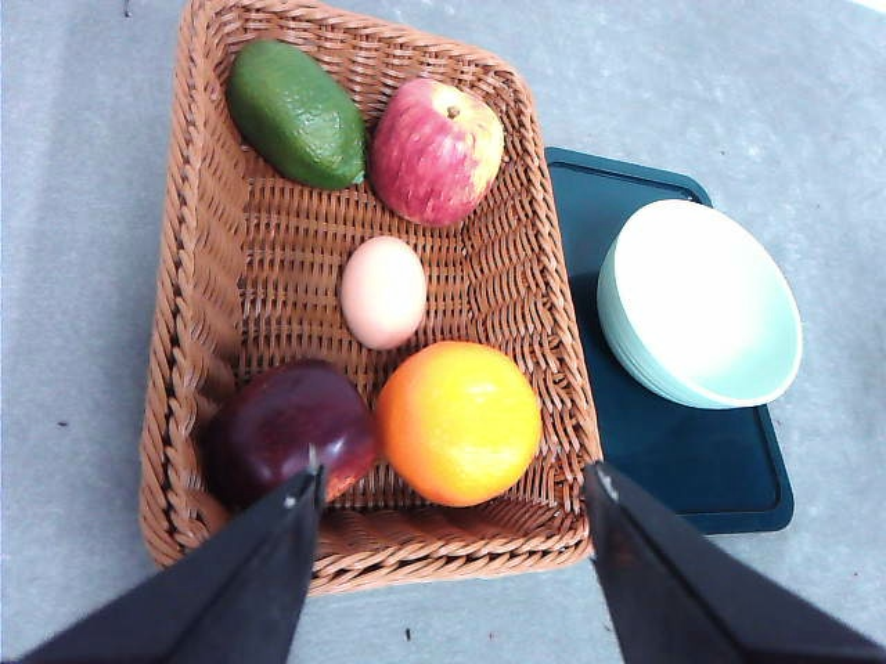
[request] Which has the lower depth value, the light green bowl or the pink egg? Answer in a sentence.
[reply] That's the pink egg.
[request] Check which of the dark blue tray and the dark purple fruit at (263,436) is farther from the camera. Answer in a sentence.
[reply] The farther one is the dark blue tray.
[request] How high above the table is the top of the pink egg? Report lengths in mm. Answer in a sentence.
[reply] It reaches 52 millimeters.
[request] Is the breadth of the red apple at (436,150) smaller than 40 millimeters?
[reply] no
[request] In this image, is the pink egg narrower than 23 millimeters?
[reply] no
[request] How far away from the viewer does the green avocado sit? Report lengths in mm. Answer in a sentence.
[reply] I'd say 313 millimeters.
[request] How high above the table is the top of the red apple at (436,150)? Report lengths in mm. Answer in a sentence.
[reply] Its top is 84 millimeters up.
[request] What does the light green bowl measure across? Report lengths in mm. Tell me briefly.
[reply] About 135 millimeters, judging by the image.
